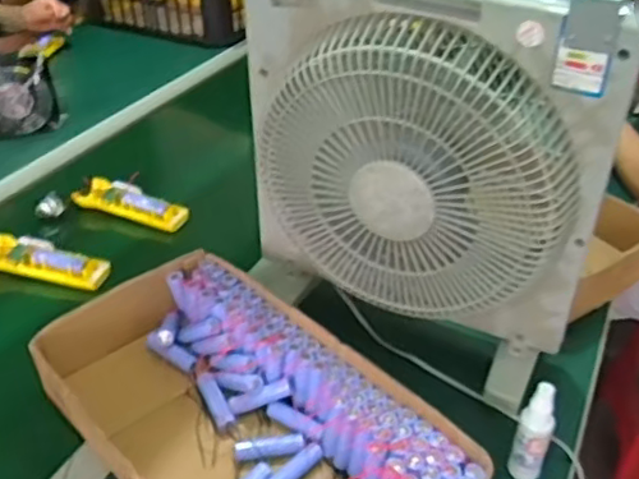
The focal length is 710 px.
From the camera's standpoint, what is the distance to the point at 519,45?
0.583 metres

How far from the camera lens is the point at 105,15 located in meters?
1.683

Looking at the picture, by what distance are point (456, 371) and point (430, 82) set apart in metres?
0.386

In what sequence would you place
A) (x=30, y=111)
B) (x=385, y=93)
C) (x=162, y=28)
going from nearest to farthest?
(x=385, y=93) → (x=30, y=111) → (x=162, y=28)

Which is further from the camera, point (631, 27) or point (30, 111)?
point (30, 111)

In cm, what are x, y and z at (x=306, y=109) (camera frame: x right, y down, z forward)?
(-1.2, -12.1, 66.1)

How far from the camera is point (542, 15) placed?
0.562m

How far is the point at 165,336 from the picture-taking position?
77.6 cm

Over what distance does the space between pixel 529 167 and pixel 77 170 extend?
1364 millimetres

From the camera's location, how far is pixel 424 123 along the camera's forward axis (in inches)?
24.10

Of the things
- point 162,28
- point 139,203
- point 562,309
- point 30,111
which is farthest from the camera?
point 162,28

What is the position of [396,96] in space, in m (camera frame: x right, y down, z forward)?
(0.067, -0.123, 0.607)

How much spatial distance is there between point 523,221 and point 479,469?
218mm

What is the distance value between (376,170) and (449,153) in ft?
0.236

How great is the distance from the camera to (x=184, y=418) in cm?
73.9

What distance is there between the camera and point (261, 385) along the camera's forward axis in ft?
2.412

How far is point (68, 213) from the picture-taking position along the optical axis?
1050 mm

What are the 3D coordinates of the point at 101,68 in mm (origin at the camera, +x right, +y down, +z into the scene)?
(-519, -411, 1733)

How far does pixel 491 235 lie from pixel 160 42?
4.126 ft

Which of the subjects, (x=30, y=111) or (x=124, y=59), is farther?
(x=124, y=59)

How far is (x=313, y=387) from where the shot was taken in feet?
2.350

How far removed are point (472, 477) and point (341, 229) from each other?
27.0 cm

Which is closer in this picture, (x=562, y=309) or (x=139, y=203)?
(x=562, y=309)
